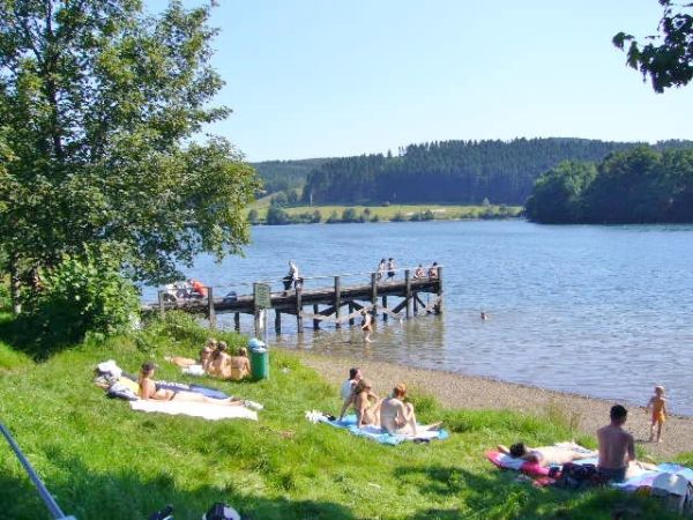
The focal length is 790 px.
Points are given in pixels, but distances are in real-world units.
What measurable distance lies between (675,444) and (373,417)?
7.42 m

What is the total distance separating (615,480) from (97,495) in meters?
6.98

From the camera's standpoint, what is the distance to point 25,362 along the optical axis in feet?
46.3

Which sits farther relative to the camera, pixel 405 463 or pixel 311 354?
pixel 311 354

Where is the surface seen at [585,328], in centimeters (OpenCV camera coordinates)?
(1082, 312, 3581)

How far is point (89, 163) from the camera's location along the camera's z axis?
57.0 ft

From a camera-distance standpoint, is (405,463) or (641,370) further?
(641,370)

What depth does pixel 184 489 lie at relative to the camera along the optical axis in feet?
26.8

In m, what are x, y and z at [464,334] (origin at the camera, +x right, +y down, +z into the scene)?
(5.29, 3.33, 35.25)

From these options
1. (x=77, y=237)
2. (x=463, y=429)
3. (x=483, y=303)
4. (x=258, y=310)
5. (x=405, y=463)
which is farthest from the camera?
(x=483, y=303)

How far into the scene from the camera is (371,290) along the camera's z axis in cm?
3900

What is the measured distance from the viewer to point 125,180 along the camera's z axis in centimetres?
1730

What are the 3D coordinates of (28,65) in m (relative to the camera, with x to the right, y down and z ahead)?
(-6.70, -4.10, 16.61)

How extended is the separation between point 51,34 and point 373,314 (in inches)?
941

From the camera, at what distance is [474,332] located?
3575 centimetres

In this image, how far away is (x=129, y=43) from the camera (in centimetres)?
1758

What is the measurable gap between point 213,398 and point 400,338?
22341mm

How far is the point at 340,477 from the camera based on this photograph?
9.88m

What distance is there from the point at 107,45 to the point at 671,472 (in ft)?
45.2

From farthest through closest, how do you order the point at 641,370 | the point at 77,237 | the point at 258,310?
1. the point at 258,310
2. the point at 641,370
3. the point at 77,237

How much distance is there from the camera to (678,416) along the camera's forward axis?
2016 cm

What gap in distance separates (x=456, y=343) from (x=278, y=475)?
2401cm

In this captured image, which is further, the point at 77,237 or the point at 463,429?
the point at 77,237
